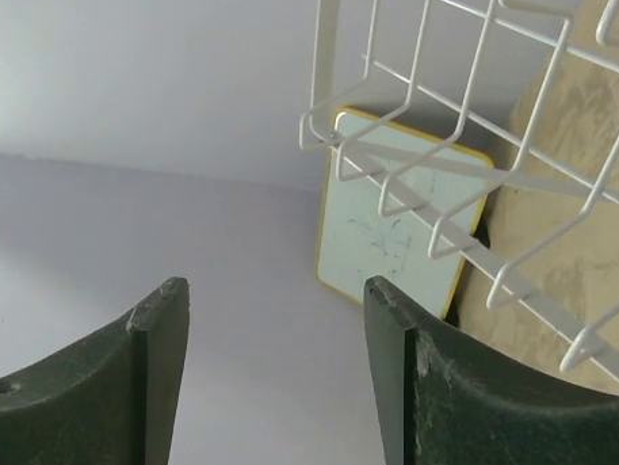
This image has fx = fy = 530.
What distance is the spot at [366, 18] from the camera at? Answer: 51.7 centimeters
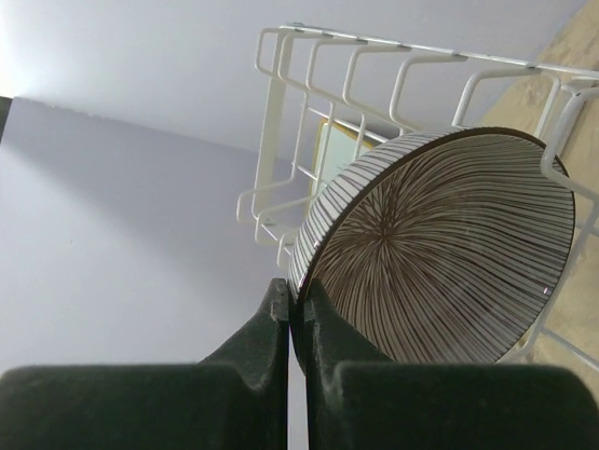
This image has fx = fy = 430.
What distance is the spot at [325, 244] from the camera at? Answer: 11.9 centimeters
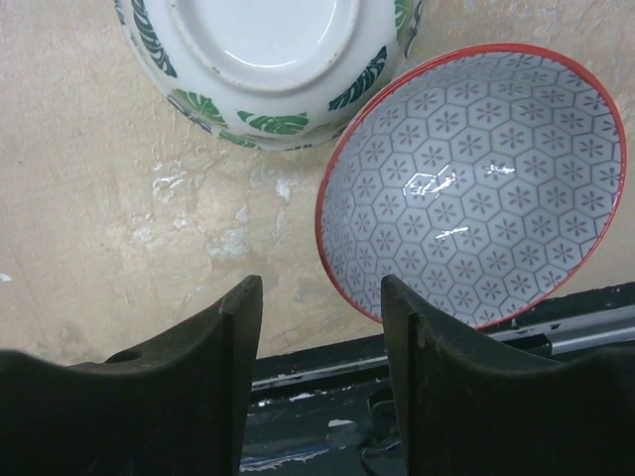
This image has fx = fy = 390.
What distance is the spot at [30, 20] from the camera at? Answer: 15.2 centimeters
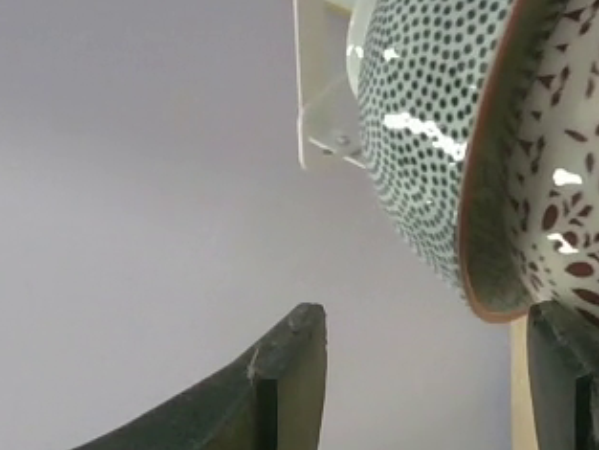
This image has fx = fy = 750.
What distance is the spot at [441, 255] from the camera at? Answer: 14.8 centimeters
